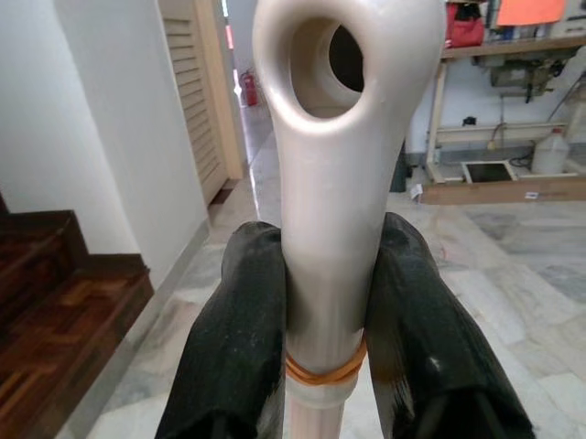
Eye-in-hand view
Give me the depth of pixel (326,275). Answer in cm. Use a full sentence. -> The range from the camera to pixel (326,275) is 7.5 cm.
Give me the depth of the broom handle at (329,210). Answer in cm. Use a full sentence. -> The range from the camera to the broom handle at (329,210) is 6.8 cm.
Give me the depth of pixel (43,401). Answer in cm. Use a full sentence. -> The range from the camera to pixel (43,401) is 82.1 cm.
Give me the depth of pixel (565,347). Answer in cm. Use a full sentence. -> The range from the camera to pixel (565,347) is 99.5 cm.
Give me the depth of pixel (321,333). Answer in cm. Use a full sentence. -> The range from the camera to pixel (321,333) is 8.5 cm.
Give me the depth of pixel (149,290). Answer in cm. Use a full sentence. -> The range from the camera to pixel (149,290) is 125.4 cm.
